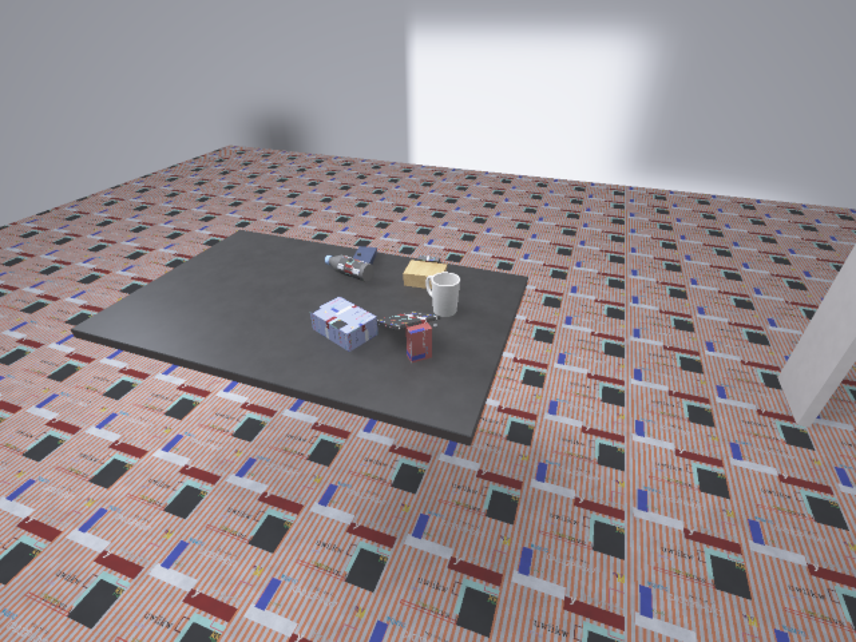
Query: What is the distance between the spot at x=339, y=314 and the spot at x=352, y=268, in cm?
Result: 27 centimetres
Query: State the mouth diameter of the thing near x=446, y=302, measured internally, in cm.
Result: 7 centimetres
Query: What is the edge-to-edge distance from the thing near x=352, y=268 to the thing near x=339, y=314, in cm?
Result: 16 centimetres
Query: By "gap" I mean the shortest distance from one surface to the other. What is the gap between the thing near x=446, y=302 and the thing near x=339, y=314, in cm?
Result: 17 centimetres
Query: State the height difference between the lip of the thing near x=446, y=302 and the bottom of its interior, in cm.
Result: 10 centimetres
